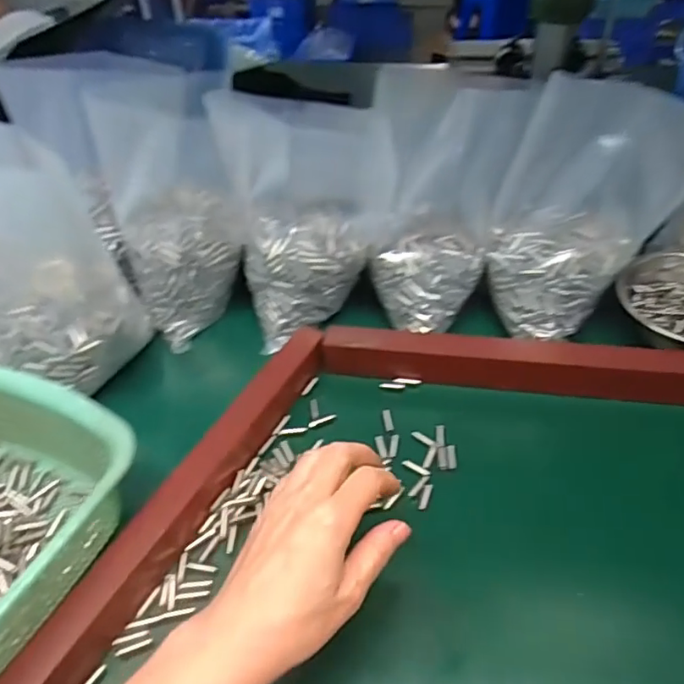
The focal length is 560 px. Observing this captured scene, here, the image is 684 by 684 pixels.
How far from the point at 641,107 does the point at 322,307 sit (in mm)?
303

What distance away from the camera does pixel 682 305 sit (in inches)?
19.39

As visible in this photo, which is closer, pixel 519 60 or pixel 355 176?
pixel 355 176

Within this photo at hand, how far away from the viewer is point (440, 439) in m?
0.447

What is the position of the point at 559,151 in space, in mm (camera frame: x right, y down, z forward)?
(173, -152, 442)

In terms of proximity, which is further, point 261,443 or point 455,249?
point 455,249

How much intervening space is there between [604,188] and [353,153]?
0.213m

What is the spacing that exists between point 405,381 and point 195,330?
220mm

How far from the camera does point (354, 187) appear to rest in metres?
0.511

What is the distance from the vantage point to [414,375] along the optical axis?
0.488 metres

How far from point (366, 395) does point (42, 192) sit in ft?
1.046

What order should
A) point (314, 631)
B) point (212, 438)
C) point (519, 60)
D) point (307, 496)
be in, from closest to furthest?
point (314, 631) → point (307, 496) → point (212, 438) → point (519, 60)

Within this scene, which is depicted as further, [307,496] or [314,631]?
[307,496]

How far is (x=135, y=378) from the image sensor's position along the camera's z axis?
1.783 feet

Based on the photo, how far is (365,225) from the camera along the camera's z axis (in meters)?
0.511

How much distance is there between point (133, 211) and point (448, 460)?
366 millimetres

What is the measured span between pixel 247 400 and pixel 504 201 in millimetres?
275

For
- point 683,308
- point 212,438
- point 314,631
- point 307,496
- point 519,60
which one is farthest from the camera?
point 519,60

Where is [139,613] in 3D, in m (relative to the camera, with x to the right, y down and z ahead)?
(-0.130, 0.175, 0.358)

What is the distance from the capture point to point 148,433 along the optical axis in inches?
21.64

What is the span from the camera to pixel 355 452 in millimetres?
323

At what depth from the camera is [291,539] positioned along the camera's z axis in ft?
0.898

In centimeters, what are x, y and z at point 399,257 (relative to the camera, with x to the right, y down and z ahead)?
(5.2, -7.6, 50.2)
